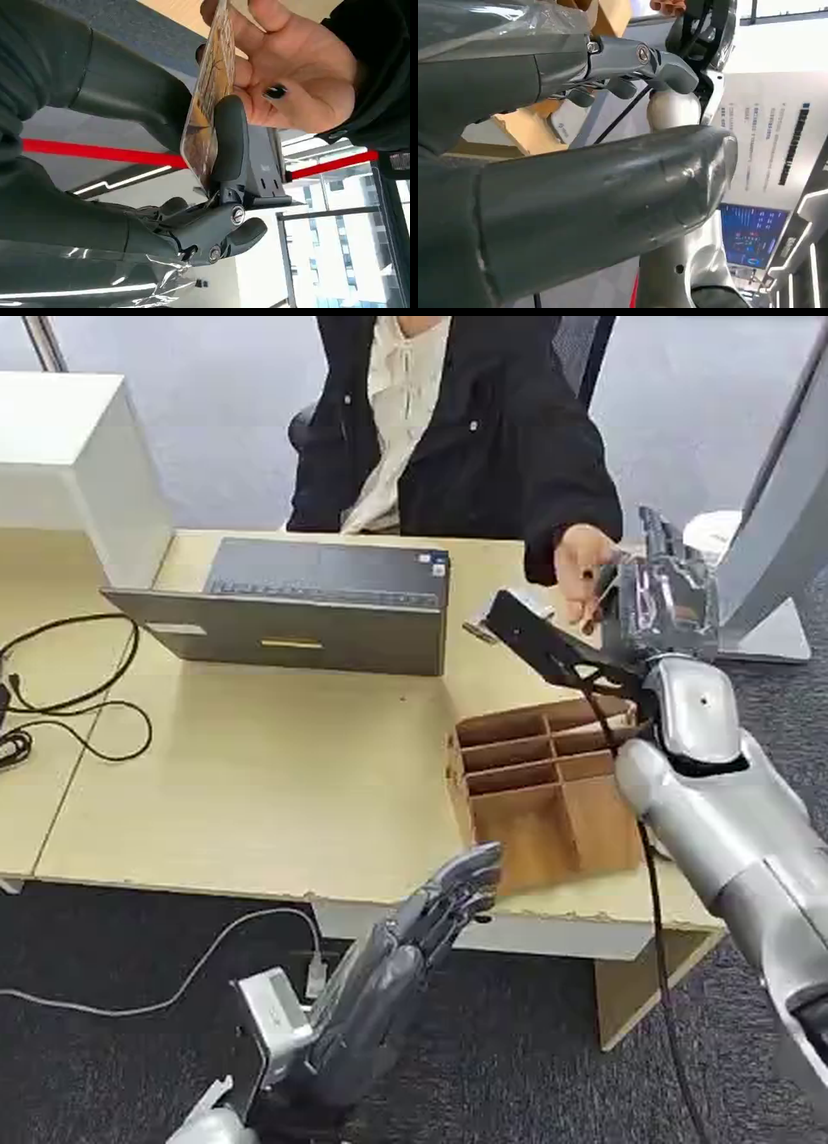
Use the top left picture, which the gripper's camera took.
The camera is separated from the point at x=181, y=53 by 1.75 meters.
From the lens, the point at x=400, y=247 is about 2.55 meters away.
In this image, the depth of the point at x=399, y=211 is roughly 2.61 meters.
From the viewpoint of this photo, the point at x=191, y=57 is 1.80 meters away.
The actual distance between the point at x=399, y=211 and the point at x=191, y=57 is close to 2.45 meters.
Ranking the point at x=396, y=197 and the point at x=203, y=287 by depth, the farther comes out as the point at x=203, y=287.
Going straight from the point at x=190, y=78 to the point at x=400, y=247 covers 2.50 meters.
The camera sees the point at x=190, y=78 at a depth of 2.04 meters.
